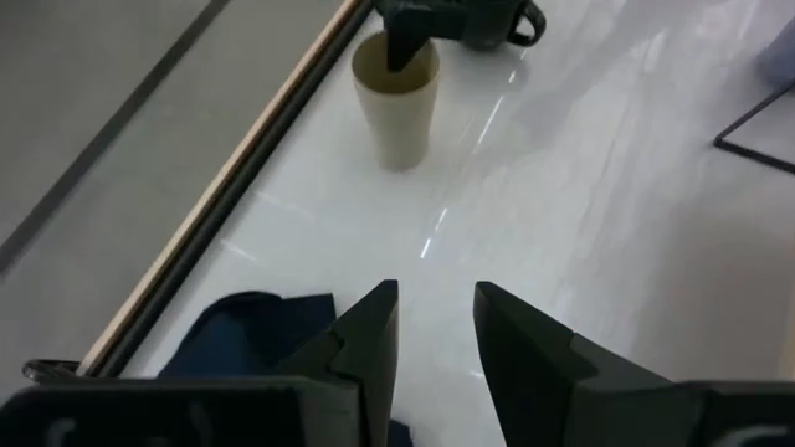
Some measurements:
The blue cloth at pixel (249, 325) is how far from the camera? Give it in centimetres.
around 36.7cm
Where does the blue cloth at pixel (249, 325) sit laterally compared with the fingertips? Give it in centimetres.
left: 15.0cm
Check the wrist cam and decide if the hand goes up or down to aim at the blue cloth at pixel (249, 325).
down
